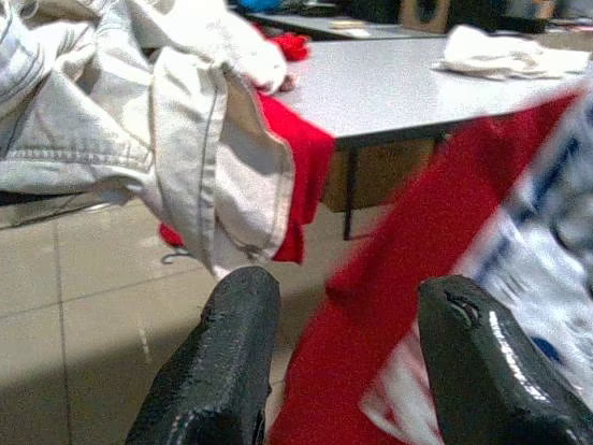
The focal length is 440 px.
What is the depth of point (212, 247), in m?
0.39
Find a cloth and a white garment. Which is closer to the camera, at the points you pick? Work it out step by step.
Cloth: at (478, 54), depth ≈ 78.1 cm
White garment: at (70, 110), depth ≈ 30.6 cm
Comparison: 30.6 < 78.1
Answer: white garment
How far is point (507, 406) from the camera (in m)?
0.06
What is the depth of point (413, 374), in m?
0.28
